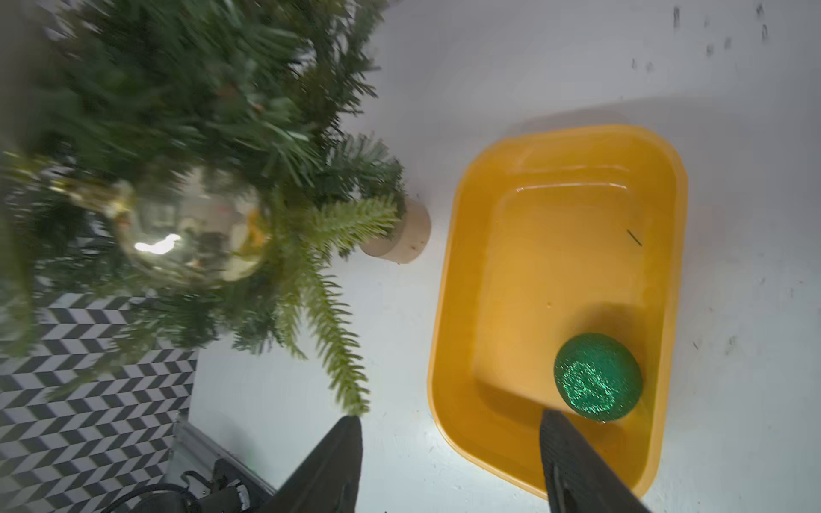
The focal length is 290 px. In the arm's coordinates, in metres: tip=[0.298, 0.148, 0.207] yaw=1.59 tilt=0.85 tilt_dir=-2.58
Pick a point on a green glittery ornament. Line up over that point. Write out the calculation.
Green glittery ornament: at (597, 371)
Going straight down, the gripper lands at: (534, 372)
Gap right in the image ≈ 0.047 m
Gap up in the image ≈ 0.006 m
Image right, in the arm's axes = (cos(yaw), sin(yaw)) = (cos(1.59), sin(1.59)) = (-0.019, 1.000)
Image up, in the arm's axes = (-sin(yaw), cos(yaw)) = (-1.000, -0.019)
Move = gap right × image right + gap up × image up = 0.047 × (-0.019, 1.000) + 0.006 × (-1.000, -0.019) = (-0.007, 0.047) m
New position = tip + move = (0.298, 0.148) + (-0.007, 0.047) = (0.291, 0.195) m
Length of the move = √((-0.007)² + 0.047²) = 0.048 m
Already lined up (within 0.02 m)? 0.048 ≥ 0.02, so no
